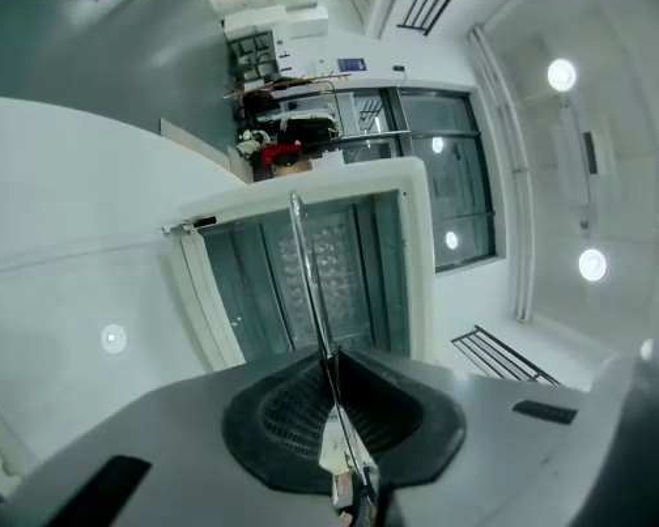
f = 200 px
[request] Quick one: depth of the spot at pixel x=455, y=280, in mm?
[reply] The spot at pixel x=455, y=280 sits about 3132 millimetres away.
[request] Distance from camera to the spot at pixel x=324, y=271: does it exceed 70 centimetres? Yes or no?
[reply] No
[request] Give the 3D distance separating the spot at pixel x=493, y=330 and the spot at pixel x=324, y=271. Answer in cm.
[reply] approx 448.2 centimetres
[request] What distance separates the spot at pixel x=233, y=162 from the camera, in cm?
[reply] Somewhere near 213.7 centimetres.
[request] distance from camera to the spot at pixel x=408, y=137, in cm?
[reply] About 278.4 centimetres.
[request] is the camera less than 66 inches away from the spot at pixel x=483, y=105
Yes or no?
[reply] No
